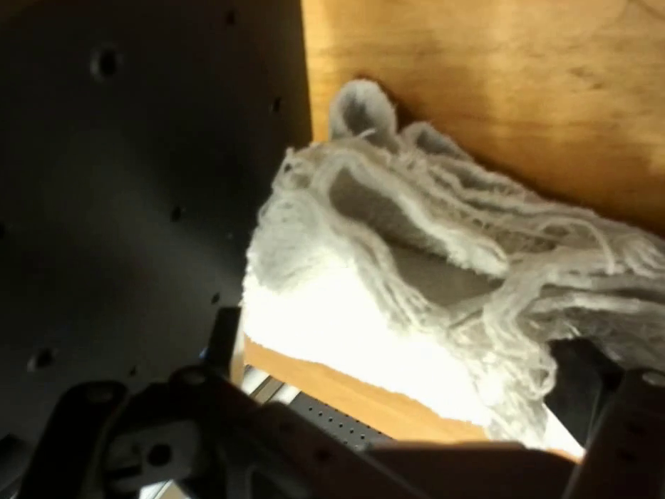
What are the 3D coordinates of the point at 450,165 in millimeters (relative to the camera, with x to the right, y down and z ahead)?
(35, -25, 162)

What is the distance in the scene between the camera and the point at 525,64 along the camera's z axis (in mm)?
135

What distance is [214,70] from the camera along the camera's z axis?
13.4 centimetres

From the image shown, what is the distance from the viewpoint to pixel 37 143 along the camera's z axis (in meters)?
0.10

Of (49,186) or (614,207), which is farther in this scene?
(614,207)

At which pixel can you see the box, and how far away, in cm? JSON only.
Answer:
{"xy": [149, 158], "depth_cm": 12.6}

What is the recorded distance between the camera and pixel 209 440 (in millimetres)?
99

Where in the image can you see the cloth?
(341, 294)

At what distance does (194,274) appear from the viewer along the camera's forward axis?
0.546 feet

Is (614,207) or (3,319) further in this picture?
(614,207)

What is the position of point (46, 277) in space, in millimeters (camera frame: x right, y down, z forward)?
(-65, 6, 114)

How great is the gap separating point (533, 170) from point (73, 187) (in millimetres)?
125

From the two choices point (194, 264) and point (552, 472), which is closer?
point (552, 472)

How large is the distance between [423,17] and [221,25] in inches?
2.07

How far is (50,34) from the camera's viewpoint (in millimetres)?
92

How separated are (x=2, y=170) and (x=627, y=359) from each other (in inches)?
6.10

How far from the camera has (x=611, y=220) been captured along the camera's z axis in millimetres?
158

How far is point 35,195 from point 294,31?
9.2 cm

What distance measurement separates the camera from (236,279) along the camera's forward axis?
19.2 cm
